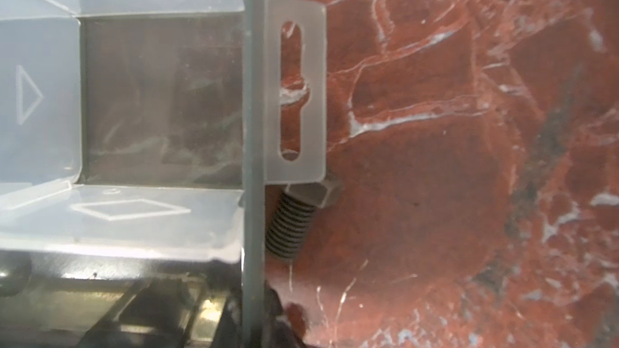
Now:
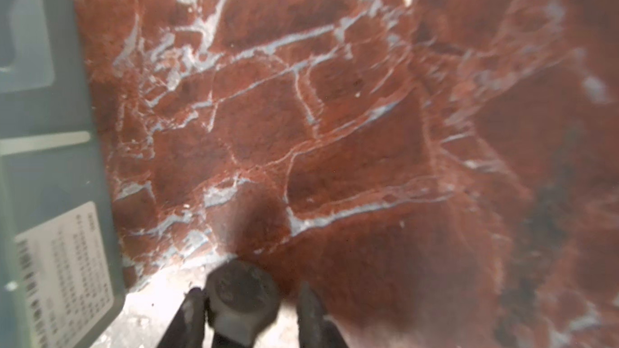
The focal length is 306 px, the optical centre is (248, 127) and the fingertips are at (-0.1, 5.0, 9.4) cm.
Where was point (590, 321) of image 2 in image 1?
[573, 216]
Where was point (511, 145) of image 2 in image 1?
[534, 76]
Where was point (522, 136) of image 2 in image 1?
[543, 70]
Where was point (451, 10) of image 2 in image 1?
out of view
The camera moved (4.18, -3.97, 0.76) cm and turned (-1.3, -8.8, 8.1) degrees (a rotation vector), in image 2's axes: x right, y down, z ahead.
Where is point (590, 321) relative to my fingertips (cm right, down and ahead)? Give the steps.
In image 1: (573, 216)
Lens distortion: small
Corrected for the turn = (573, 216) rotated by (1.3, 8.8, -8.1) degrees = (703, 167)
Shift in y = 167 - 321 = -154 px
Pixels from centre = 167 - 127 = 40 px
Depth = (focal length * move down - pixels from centre * move ahead) / shift = (306 * (-3.97) - 40 * 0.76) / (-154) = (-1214.82 - 30.4) / (-154) = -1245.22 / (-154) = 8.1 cm
Right of the camera ≈ 9.2 cm
Down from the camera ≈ 4.8 cm
Offset = (right, down, depth) - fingertips = (9.2, 4.8, 8.1) - (-0.1, 5.0, 9.4) = (9.3, -0.2, -1.3) cm
Is that point where the fingertips would close? no
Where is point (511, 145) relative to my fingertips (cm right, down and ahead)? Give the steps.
In image 1: (534, 76)
Lens distortion: small
Corrected for the turn = (534, 76) rotated by (1.3, 8.8, -8.1) degrees = (626, 8)
Shift in y = 8 - 145 = -137 px
Pixels from centre = 8 - 127 = -119 px
Depth = (focal length * move down - pixels from centre * move ahead) / shift = (306 * (-3.97) - (-119) * 0.76) / (-137) = (-1214.82 - (-90.44)) / (-137) = -1124.38 / (-137) = 8.2 cm
Right of the camera = (x - centre x) * depth / focal length = (511 - 248) * 8.2 / 306 = 7.0 cm
Down from the camera = (y - centre y) * depth / focal length = (145 - 127) * 8.2 / 306 = 0.5 cm
Offset = (right, down, depth) - fingertips = (7.0, 0.5, 8.2) - (-0.1, 5.0, 9.4) = (7.1, -4.5, -1.2) cm
Is that point where the fingertips would close? no
